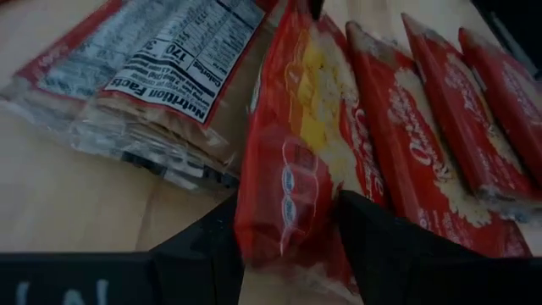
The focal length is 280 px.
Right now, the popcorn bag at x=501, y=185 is 132 millimeters from the gripper tips.
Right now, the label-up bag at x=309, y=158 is 20 millimeters from the gripper tips.
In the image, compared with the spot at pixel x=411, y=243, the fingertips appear higher.
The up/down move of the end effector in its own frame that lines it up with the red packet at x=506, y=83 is 35 millimeters up.
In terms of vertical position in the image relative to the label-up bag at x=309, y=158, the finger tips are further down.
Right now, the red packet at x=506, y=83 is 227 millimeters from the gripper tips.
